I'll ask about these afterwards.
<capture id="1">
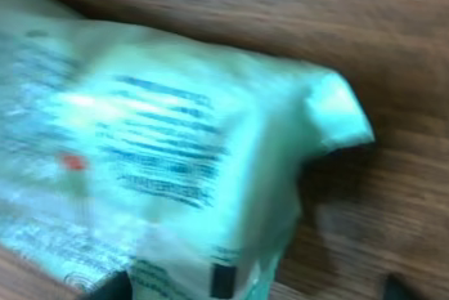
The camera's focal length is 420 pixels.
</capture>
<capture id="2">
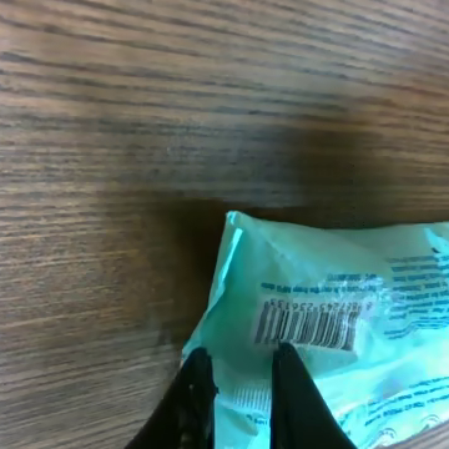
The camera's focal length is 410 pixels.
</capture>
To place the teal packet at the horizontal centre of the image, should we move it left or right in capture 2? Left
